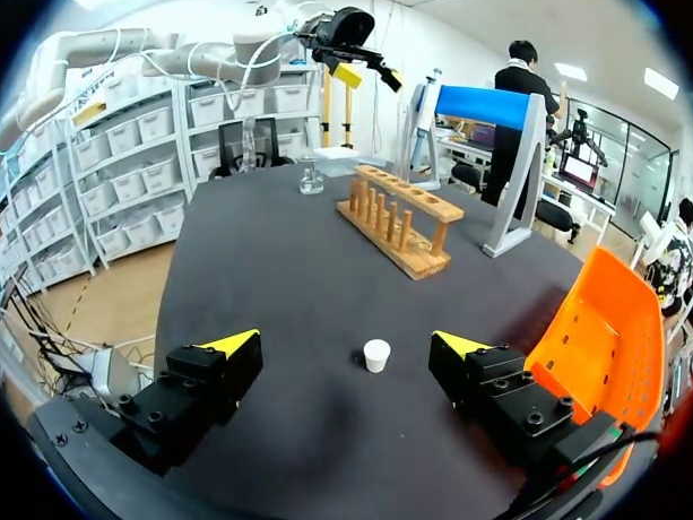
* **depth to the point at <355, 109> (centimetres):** 227.6
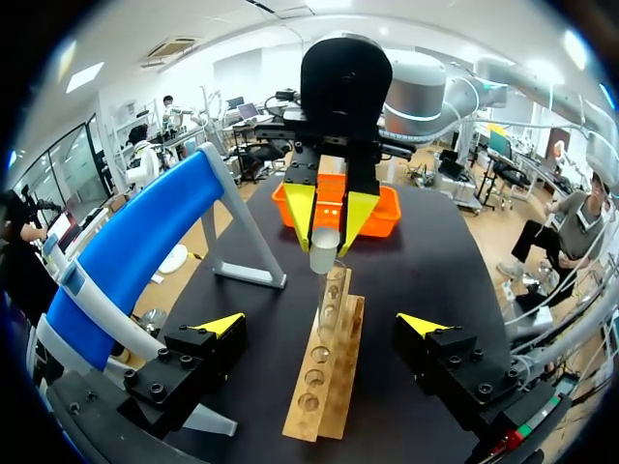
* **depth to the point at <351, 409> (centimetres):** 21.7
